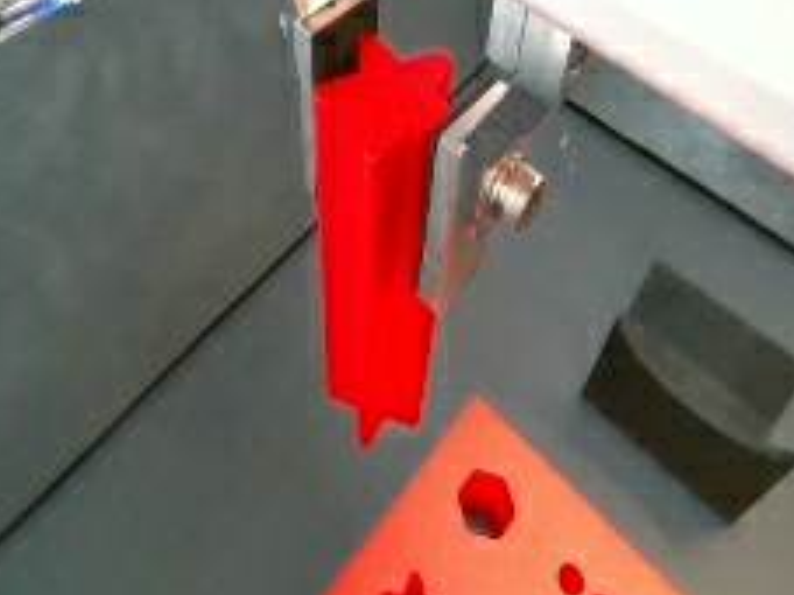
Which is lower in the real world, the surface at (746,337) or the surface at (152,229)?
surface at (746,337)
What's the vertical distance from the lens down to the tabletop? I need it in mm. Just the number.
372
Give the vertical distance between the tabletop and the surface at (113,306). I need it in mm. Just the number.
60
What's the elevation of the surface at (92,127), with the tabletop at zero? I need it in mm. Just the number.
147
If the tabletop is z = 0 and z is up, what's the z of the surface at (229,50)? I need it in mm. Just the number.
128
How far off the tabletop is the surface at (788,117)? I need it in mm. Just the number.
333
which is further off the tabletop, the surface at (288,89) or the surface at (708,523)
surface at (288,89)
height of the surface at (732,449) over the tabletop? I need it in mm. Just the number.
52
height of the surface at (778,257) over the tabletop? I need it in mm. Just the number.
0
